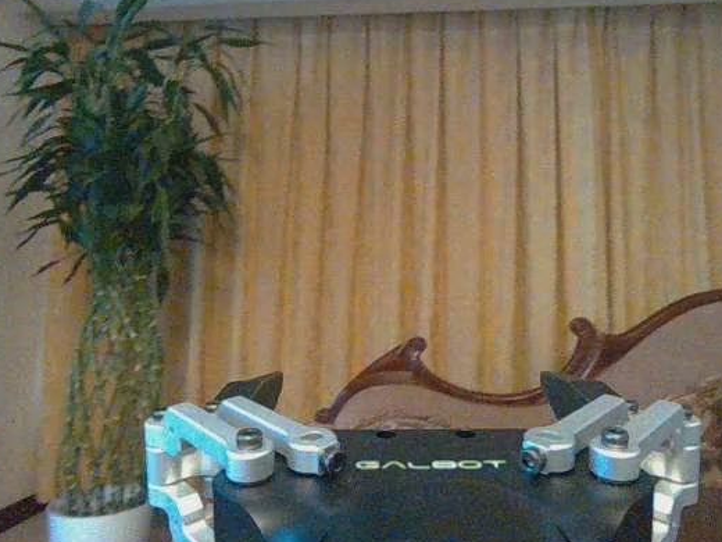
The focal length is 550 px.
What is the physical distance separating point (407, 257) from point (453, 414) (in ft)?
2.761

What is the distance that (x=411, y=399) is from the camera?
1817 millimetres

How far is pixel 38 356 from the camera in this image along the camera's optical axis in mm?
2618

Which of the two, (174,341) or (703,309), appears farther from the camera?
(174,341)

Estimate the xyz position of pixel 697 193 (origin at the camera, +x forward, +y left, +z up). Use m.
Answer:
(2.272, -1.452, 0.332)

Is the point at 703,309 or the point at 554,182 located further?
the point at 554,182

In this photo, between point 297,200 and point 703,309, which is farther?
point 297,200

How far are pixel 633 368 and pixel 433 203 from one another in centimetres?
107.3

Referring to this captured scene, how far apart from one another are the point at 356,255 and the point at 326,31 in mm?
1068

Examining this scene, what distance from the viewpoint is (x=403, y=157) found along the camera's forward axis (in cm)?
245.6

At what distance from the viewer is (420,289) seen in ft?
7.906

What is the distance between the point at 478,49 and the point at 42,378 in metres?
2.541

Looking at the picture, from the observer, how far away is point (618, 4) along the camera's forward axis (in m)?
2.288

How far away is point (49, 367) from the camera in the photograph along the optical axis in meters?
2.637

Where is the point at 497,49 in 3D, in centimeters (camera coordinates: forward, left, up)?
(241.8, -62.1, 100.5)

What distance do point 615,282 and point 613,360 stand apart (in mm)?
622

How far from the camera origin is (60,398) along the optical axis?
101.42 inches

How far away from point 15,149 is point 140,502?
5.316ft

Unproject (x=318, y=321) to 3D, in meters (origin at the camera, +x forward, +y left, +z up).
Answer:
(2.503, 0.189, -0.228)

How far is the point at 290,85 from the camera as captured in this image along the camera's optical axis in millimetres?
2562

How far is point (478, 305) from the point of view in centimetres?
237.2
